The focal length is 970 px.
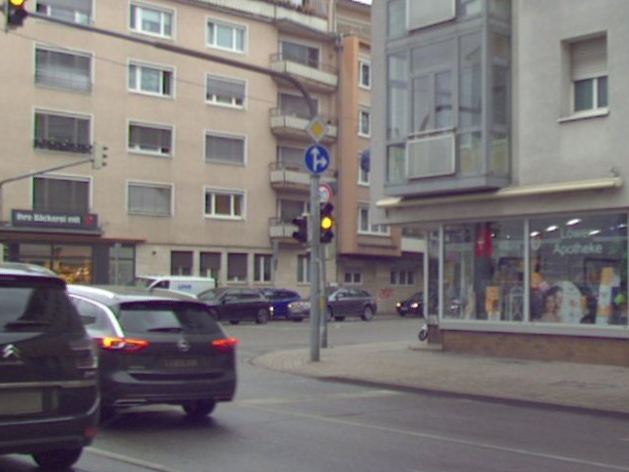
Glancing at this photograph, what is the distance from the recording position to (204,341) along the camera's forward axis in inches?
376

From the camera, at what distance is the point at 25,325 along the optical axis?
681 centimetres

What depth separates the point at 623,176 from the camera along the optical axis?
1645cm

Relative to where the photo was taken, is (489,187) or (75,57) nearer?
(489,187)

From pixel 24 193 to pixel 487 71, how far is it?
29.2 metres

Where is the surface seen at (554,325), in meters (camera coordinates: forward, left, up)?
(17.79, -4.44, -1.60)

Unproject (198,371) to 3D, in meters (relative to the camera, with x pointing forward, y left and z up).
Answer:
(9.54, 1.13, -1.29)

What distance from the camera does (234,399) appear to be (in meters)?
9.72

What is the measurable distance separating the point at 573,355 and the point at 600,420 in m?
5.78

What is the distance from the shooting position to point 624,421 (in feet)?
38.5

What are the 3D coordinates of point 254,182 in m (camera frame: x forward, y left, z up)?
(50.62, 3.11, 2.67)

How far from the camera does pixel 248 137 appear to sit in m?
50.4

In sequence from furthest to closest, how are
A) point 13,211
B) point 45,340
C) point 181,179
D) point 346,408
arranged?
1. point 181,179
2. point 13,211
3. point 346,408
4. point 45,340

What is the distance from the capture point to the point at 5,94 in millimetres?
42384

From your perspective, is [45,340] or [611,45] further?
[611,45]

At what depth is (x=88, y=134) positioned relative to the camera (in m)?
44.9

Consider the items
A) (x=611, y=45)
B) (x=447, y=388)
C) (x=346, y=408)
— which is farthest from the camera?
(x=611, y=45)

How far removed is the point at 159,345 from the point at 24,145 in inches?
1400

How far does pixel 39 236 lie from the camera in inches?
1692

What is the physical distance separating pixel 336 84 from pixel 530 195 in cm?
3713

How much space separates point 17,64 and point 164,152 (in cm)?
834

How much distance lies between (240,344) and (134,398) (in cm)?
116

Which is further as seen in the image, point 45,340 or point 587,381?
point 587,381
